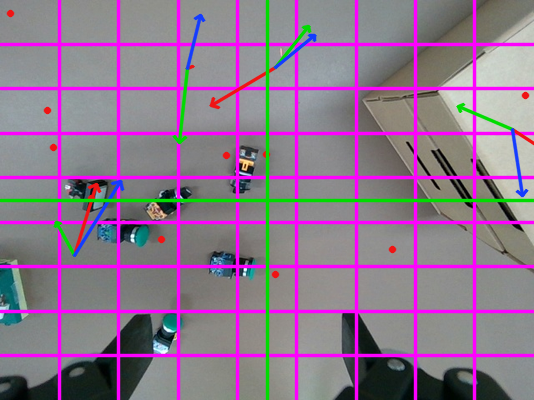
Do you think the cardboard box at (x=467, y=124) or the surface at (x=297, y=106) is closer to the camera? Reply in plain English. It's the cardboard box at (x=467, y=124).
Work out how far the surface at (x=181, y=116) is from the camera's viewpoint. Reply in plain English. Around 51.9 centimeters.
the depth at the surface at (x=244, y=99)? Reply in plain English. The surface at (x=244, y=99) sits about 51.0 centimeters away.
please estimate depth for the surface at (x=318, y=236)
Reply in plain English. The camera is 57.2 centimeters from the surface at (x=318, y=236).
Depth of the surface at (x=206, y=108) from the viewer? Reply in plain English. Depth: 51.5 centimeters.
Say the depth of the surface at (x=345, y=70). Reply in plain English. Depth: 49.6 centimeters.
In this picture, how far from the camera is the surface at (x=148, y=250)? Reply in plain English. It's roughly 58.4 centimeters from the lens.
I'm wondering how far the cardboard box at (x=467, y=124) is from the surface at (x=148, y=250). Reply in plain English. Looks like 52.2 centimeters.
